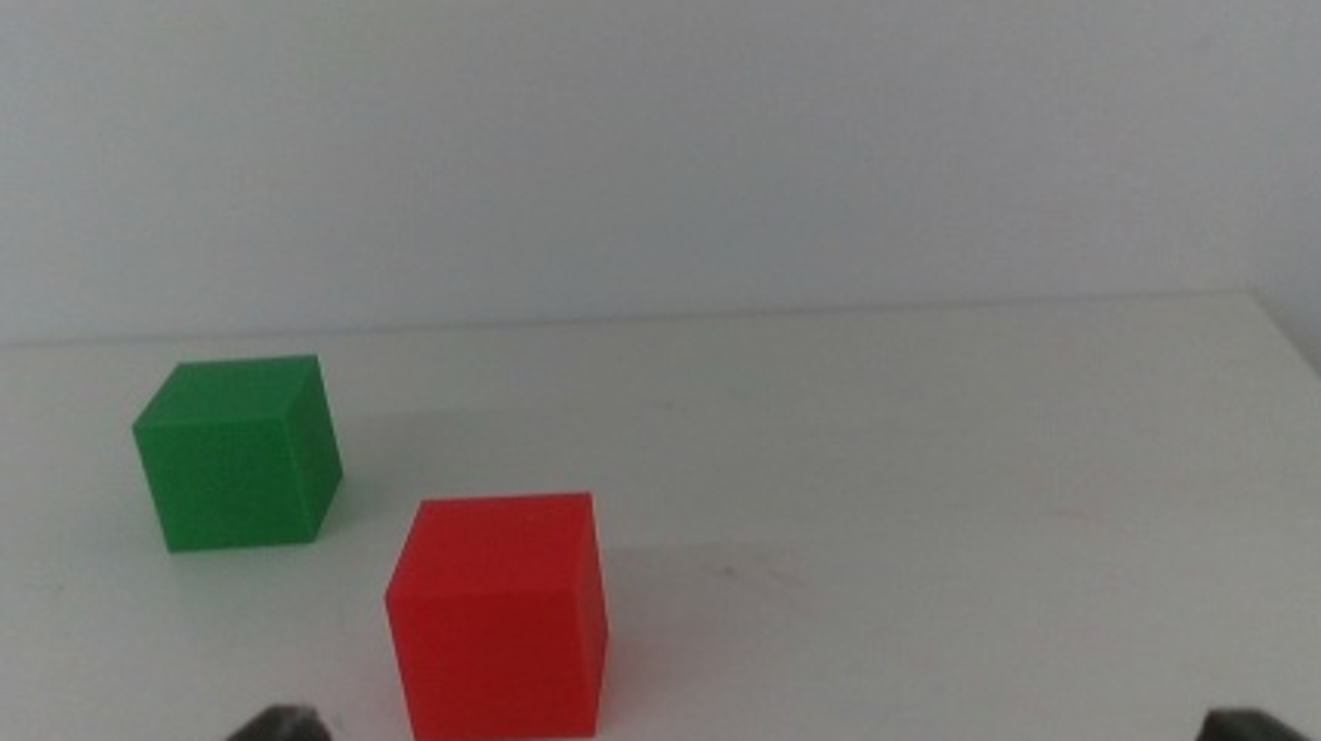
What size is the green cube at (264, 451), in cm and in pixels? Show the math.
True size: about 6.9 cm
Edges: (144, 461), (338, 446)
Apparent size = sqrt((338 - 144)^2 + (461 - 446)^2) = 195 px
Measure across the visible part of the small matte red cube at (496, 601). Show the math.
True size: about 6.7 cm
Edges: (491, 499), (503, 739)
Apparent size = sqrt((503 - 491)^2 + (739 - 499)^2) = 240 px
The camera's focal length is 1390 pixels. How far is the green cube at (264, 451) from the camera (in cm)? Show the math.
Depth = focal length * true size / apparent size = 1390 * 6.9 / 195 = 49.2 cm
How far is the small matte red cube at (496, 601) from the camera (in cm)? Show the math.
Depth = focal length * true size / apparent size = 1390 * 6.7 / 240 = 38.8 cm
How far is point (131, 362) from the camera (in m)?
0.635
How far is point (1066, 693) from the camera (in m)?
0.395
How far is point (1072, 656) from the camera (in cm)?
41.0
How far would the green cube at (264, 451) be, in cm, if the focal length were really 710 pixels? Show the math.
Depth = focal length * true size / apparent size = 710 * 6.9 / 195 = 25.1 cm
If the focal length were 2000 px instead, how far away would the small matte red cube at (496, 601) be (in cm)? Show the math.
Depth = focal length * true size / apparent size = 2000 * 6.7 / 240 = 55.8 cm
